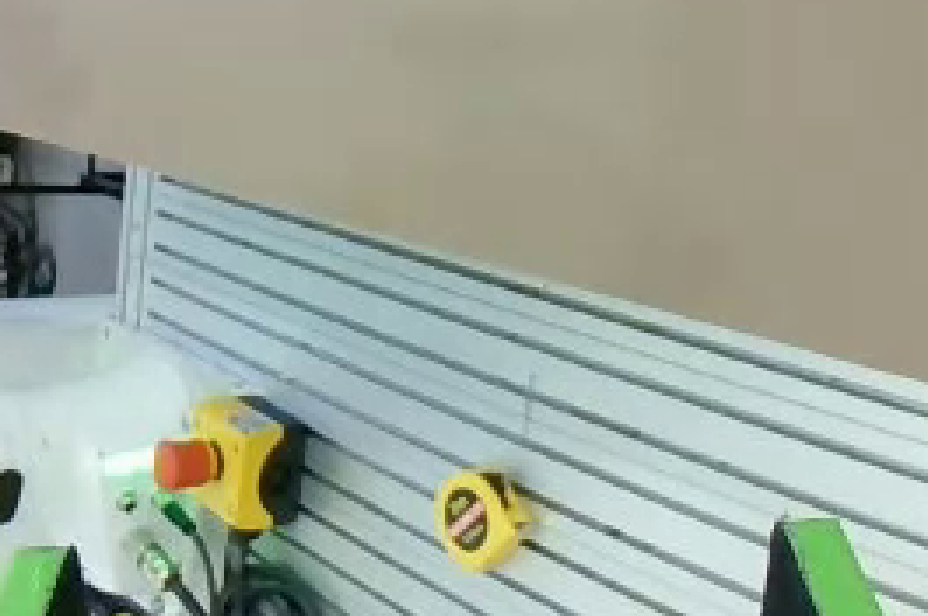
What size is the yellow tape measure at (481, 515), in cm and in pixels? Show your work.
Real size ≈ 6.0 cm
Edges: (481, 470), (481, 568)
Size in pixels = 568 - 470 = 98 px
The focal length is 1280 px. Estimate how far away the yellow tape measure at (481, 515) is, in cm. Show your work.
Distance = focal length · real size / size in pixels = 1280 · 6.0 / 98 = 78.4 cm
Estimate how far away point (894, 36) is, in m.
0.421
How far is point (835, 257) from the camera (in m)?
0.442
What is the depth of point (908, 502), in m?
0.553
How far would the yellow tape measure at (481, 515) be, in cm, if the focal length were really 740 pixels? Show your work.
Distance = focal length · real size / size in pixels = 740 · 6.0 / 98 = 45.3 cm
